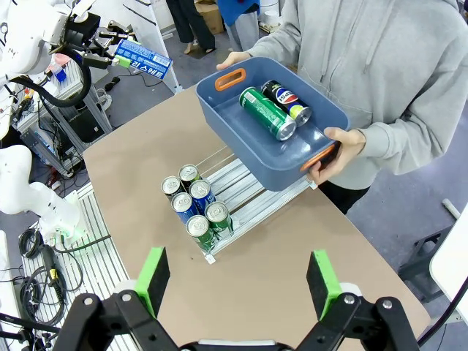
- Out of the blue tub @ (281, 172) and the green can @ (199, 229), which is closer in? Answer in a sentence.
- Out of the blue tub @ (281, 172) and the green can @ (199, 229), closest to the camera is the blue tub.
